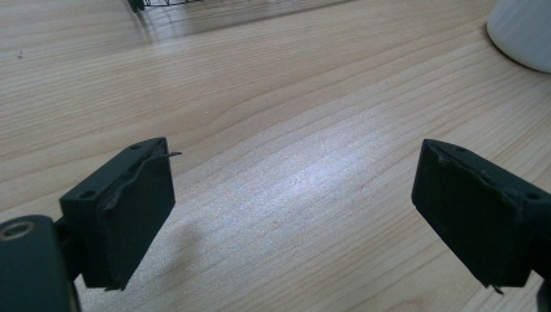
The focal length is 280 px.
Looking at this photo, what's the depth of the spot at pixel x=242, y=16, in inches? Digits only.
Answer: 8.1
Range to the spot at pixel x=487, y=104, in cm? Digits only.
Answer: 19.3
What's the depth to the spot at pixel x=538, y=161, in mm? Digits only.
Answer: 173
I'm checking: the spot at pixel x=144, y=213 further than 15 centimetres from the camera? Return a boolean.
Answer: False
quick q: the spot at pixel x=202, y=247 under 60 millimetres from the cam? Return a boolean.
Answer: False
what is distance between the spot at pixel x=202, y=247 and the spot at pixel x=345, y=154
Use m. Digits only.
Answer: 0.088
